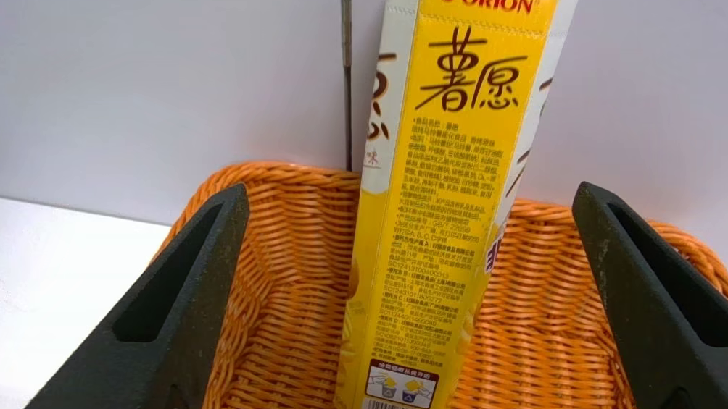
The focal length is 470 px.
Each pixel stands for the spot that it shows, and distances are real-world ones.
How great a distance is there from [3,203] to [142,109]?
7.80 inches

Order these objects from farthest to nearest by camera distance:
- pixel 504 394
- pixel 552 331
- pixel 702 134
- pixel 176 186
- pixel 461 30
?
pixel 176 186 → pixel 552 331 → pixel 504 394 → pixel 702 134 → pixel 461 30

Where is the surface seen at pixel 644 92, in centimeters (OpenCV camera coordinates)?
(14.0, -5.6, 23.3)

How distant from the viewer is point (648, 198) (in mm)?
277

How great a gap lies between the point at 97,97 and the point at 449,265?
24.7cm

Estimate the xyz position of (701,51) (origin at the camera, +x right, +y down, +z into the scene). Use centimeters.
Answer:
(15.5, -7.1, 21.5)

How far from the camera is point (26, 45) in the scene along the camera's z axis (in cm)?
27.8

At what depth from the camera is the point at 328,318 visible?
30.7cm

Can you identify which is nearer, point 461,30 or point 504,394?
point 461,30

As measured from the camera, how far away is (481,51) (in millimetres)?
148

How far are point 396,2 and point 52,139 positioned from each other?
293 mm

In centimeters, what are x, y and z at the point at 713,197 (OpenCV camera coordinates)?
(20.2, -0.4, 26.8)

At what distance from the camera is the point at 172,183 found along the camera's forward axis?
33.9 centimetres

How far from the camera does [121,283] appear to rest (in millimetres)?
342

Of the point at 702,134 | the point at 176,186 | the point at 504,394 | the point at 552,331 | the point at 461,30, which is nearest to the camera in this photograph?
the point at 461,30

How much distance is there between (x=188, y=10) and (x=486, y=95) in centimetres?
17.2

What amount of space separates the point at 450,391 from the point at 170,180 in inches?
9.43

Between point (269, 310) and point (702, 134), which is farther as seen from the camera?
point (269, 310)

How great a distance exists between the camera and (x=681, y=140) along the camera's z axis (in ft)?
0.812

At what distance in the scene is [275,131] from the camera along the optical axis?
0.293 meters

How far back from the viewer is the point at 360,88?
26.2cm

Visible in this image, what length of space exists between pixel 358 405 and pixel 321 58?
0.588 ft

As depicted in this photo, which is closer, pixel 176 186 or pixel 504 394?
pixel 504 394
